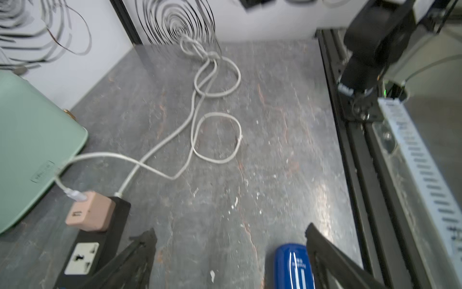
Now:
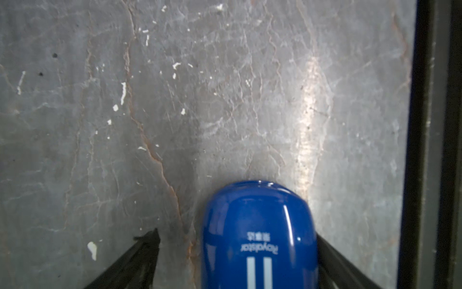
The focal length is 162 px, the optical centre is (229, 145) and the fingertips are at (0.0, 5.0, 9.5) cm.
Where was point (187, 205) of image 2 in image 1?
[261, 256]
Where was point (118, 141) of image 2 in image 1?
[232, 221]
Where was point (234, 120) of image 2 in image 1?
[282, 219]
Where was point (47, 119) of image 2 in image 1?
[203, 208]
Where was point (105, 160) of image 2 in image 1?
[225, 229]
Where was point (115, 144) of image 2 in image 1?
[230, 222]
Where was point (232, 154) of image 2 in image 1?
[281, 233]
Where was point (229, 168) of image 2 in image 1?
[280, 239]
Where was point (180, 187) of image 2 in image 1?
[258, 246]
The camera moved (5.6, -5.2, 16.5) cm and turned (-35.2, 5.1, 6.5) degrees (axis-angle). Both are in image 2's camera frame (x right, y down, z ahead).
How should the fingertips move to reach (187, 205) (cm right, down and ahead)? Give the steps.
In image 1: (261, 256)
Lens distortion: small, but non-square pixels can throw off triangulation
Depth ≈ 10.2 cm
Right of the camera ≈ -2.6 cm
Down from the camera ≈ 3.5 cm
From the fingertips = (right, down, depth) − fingertips = (-2.6, 3.5, 10.2) − (0.0, 5.0, 9.5) = (-2.6, -1.5, 0.7) cm
Between the fingers? maybe
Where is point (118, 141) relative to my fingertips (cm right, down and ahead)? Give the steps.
In image 1: (232, 221)
Lens distortion: small
Corrected for the turn = (232, 221) rotated by (35.2, -5.1, -6.5) degrees = (220, 116)
Parallax in x = 220 − 118 = 102 px
Pixels from centre = 220 − 229 = -9 px
Depth = (focal length × move right − pixels from centre × move ahead) / parallax = (162 × 5.6 − (-9) × 16.5) / 102 = (907.2 − (-148.5)) / 102 = 1055.7 / 102 = 10.3 cm
Right of the camera = (x − centre x) × depth / focal length = (118 − 229) × 10.3 / 162 = -7.1 cm
Down from the camera = (y − centre y) × depth / focal length = (141 − 145) × 10.3 / 162 = -0.3 cm
From the fingertips = (right, down, depth) − fingertips = (-7.1, -0.3, 10.3) − (0.0, 5.0, 9.5) = (-7.1, -5.3, 0.8) cm
Between the fingers? no
